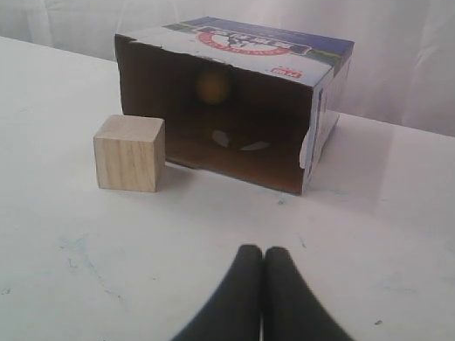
**Which way is the cube from the fingertips, left or right, and how far? Report lengths in centimetres. A rough figure will do.**
Left: 13cm

**Check the distance from my fingertips to the box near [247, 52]. Report lengths in centimetres. A rough figure will do.**
41cm

**how far is the cube in front of gripper along the direction its pointing
Report lengths in centimetres. A rough figure will do.**
32cm

